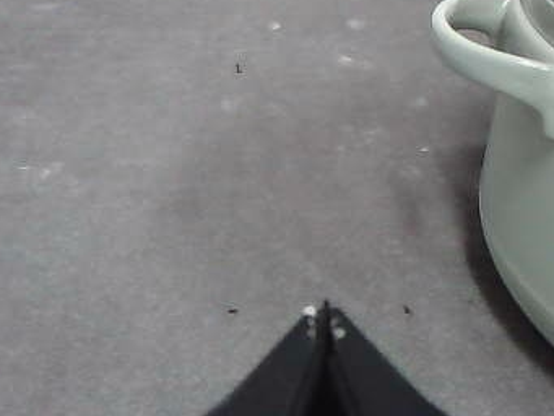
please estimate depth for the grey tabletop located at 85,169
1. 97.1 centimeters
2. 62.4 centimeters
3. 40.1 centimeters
3. 40.1 centimeters
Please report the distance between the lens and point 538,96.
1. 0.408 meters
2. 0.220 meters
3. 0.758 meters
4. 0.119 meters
2. 0.220 meters
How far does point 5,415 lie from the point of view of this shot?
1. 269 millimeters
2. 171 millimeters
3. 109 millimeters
1. 269 millimeters
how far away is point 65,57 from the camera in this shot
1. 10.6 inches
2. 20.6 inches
2. 20.6 inches
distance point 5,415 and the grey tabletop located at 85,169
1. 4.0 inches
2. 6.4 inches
2. 6.4 inches
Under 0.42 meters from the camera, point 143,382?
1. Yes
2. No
1. Yes
